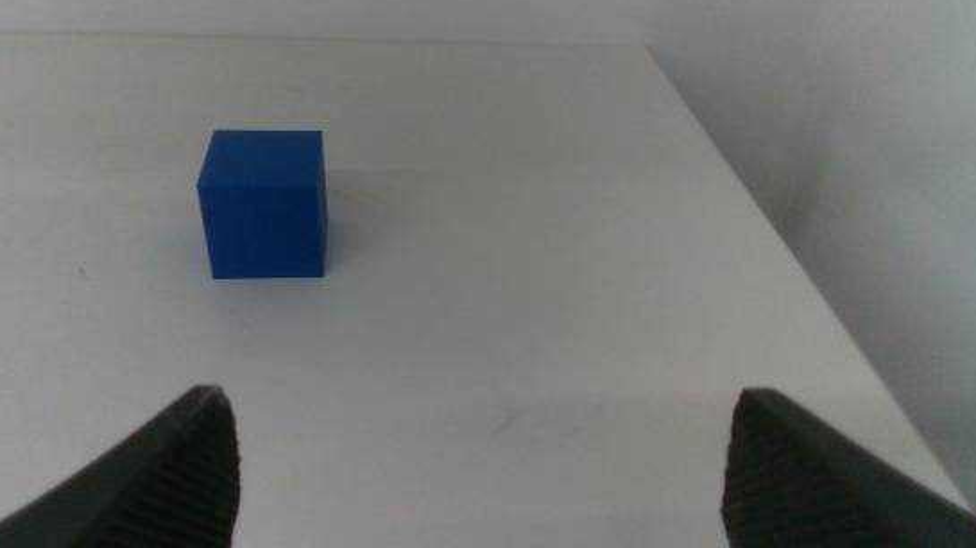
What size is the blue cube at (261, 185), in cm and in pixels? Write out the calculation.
Real size ≈ 7.1 cm
Edge pixels: (261, 130), (263, 277)
Size in the image = sqrt((263 - 261)^2 + (277 - 130)^2) = 147 px
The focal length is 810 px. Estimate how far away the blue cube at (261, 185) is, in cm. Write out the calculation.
Distance from the camera = focal length * real size / size in the image = 810 * 7.1 / 147 = 39.1 cm
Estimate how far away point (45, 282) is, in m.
0.374
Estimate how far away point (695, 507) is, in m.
0.287
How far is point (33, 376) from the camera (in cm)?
32.5
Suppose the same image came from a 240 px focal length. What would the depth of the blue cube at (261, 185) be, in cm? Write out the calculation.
Distance from the camera = focal length * real size / size in the image = 240 * 7.1 / 147 = 11.6 cm
